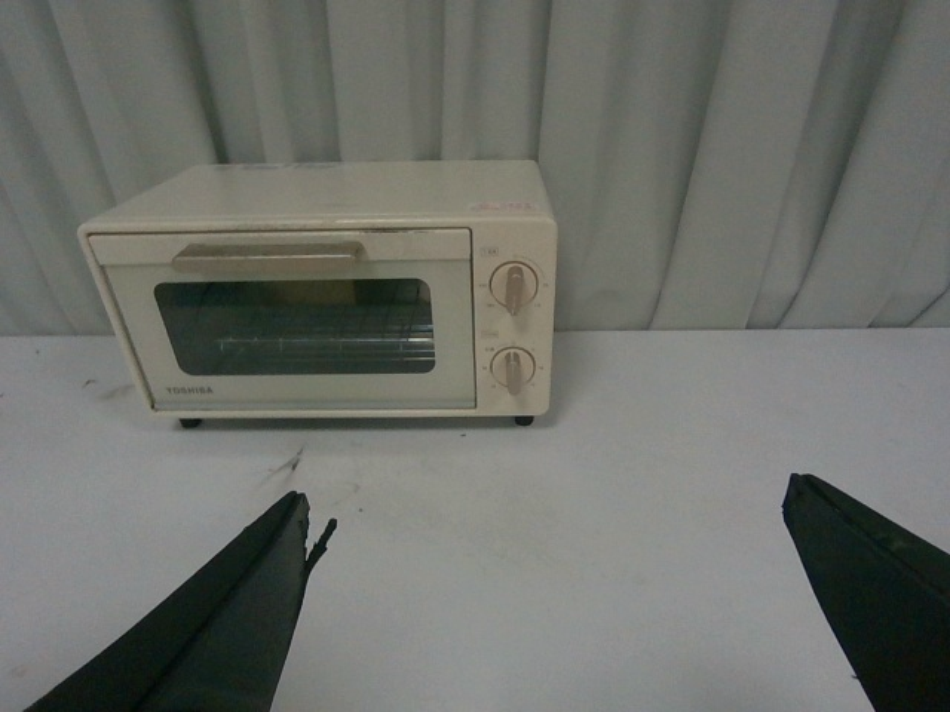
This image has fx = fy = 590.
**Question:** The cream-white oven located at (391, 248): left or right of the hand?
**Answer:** Left for the cream-white oven located at (391, 248).

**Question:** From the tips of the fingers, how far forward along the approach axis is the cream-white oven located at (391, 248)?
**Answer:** About 13.1 inches along the axis.

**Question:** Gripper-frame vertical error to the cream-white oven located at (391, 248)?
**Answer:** Go 2.8 inches down.

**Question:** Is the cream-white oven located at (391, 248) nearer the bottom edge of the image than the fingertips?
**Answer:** No.

